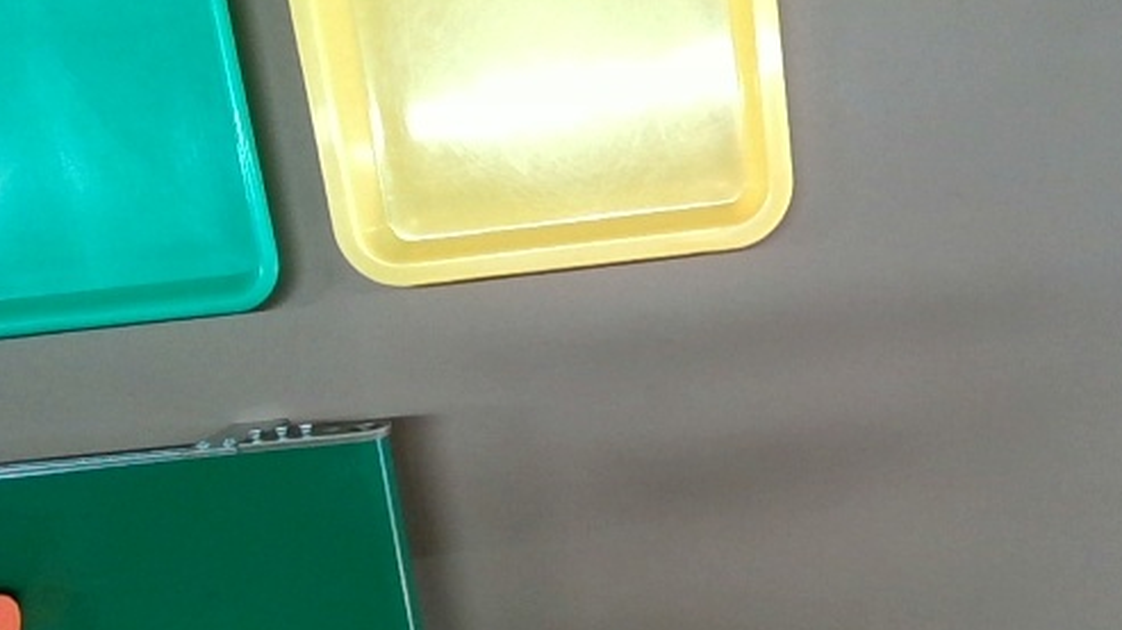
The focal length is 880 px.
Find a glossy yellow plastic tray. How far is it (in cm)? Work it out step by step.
Location: (538, 10)
Edge pixels: (303, 60), (777, 18)
Apparent span = sqrt((777 - 303)**2 + (60 - 18)**2) = 476 px
True span ~ 26.4 cm
Distance from the camera = focal length * true span / apparent span = 880 * 26.4 / 476 = 48.8 cm
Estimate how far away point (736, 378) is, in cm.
55.2
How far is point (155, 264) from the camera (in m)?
0.533
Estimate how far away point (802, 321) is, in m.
0.545
